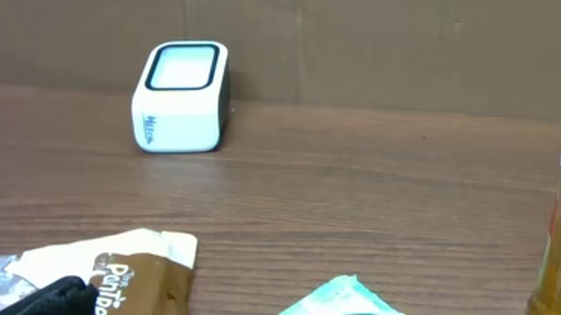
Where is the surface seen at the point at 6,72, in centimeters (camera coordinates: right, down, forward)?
(-39.7, -12.8, 78.5)

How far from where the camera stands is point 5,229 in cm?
45.4

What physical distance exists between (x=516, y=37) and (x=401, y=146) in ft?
0.62

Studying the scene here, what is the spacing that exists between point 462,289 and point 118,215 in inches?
11.68

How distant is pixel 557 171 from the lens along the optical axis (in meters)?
0.47

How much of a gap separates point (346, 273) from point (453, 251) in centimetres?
8.7

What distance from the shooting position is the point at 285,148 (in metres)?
0.55

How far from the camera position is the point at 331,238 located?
1.332 ft

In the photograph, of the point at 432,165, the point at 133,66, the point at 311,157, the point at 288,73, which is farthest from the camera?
the point at 133,66

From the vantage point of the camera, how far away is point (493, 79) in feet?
1.85

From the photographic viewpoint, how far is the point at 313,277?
367 millimetres

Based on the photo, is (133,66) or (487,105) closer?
(487,105)

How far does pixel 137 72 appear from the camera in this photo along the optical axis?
0.71 m

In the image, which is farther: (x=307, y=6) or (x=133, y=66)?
(x=133, y=66)

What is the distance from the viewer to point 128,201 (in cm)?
47.7

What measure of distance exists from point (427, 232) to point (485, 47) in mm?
270

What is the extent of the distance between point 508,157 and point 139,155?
0.39 m

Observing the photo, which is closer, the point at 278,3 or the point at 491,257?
the point at 491,257

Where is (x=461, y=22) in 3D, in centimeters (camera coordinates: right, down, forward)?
(21.0, -15.8, 54.4)

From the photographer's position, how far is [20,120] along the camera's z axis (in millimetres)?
656

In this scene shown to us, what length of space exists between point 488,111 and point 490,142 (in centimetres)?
7.4

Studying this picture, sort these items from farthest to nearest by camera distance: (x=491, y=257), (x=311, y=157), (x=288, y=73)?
(x=288, y=73), (x=311, y=157), (x=491, y=257)

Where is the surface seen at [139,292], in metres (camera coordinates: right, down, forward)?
(-0.087, 0.085, 0.336)
